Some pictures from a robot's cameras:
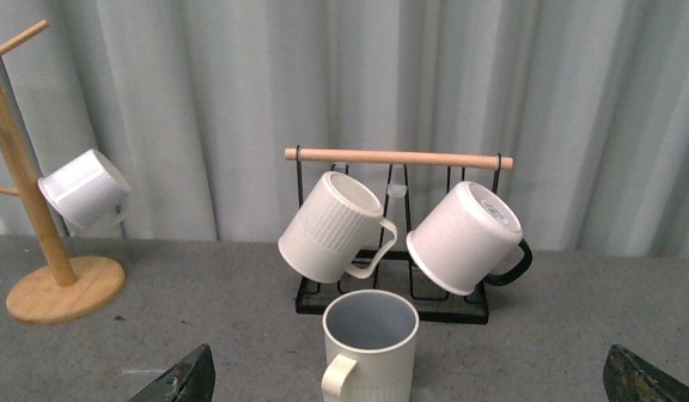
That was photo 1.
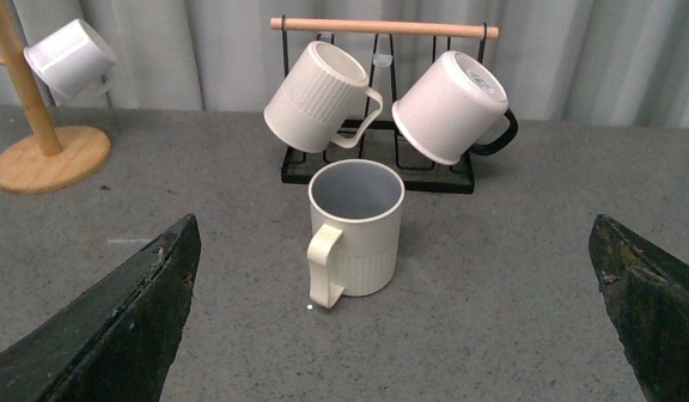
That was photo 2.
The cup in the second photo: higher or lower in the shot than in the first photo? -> higher
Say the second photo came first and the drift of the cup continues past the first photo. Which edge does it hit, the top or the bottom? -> the bottom
